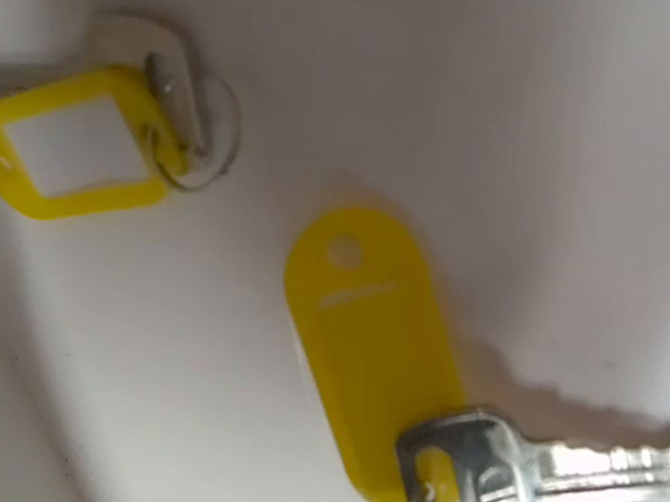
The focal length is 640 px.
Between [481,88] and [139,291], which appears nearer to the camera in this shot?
[481,88]

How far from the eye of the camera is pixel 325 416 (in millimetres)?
122

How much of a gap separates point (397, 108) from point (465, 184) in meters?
0.014

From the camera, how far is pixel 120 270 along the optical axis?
0.412ft

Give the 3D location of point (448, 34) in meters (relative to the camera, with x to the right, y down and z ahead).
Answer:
(0.015, -0.026, 0.081)

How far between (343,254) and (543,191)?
3.2 centimetres

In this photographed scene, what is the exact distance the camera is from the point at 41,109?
0.111 meters

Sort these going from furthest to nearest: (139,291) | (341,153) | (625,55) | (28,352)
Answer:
1. (28,352)
2. (139,291)
3. (341,153)
4. (625,55)

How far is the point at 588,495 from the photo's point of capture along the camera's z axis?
0.105 metres

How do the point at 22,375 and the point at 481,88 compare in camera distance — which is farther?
the point at 22,375

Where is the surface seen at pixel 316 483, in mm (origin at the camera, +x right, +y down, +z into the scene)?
(-3, 44, 132)

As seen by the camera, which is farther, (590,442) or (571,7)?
(590,442)

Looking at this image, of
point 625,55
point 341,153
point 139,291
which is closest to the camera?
point 625,55

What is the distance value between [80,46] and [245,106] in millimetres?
30

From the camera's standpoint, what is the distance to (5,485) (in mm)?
149

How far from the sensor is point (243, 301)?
0.116 meters

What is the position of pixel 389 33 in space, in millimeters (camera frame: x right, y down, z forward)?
(7, -27, 84)

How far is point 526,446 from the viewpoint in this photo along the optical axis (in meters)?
0.105

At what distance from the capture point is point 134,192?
0.364 ft

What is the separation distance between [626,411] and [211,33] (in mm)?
82

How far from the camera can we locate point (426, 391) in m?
0.107

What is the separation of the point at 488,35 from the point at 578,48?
11 mm
